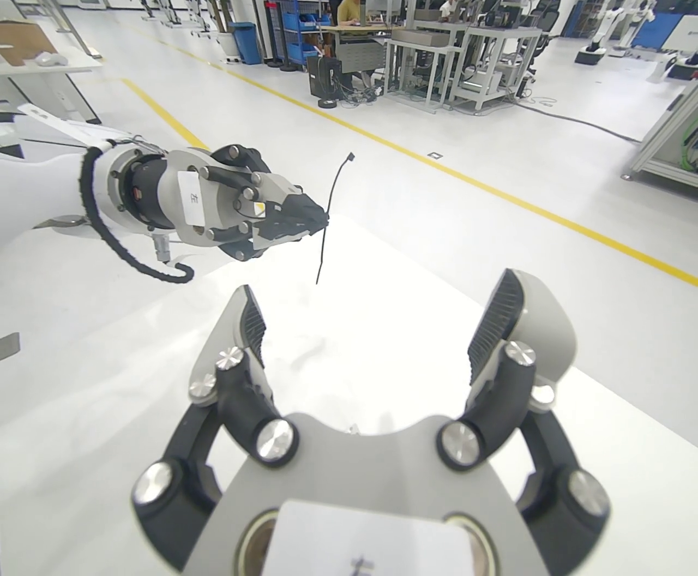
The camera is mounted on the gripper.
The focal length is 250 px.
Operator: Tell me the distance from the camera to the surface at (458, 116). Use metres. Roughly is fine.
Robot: about 3.2 m
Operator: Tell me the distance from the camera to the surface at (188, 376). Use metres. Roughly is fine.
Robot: about 0.3 m
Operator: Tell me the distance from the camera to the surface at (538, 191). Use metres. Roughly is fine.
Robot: about 2.0 m
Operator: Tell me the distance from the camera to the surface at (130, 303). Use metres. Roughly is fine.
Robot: about 1.1 m
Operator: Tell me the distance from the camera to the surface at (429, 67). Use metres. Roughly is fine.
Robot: about 3.3 m
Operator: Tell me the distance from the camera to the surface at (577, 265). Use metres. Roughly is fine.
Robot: about 1.5 m
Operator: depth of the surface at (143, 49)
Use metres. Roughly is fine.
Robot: about 4.6 m
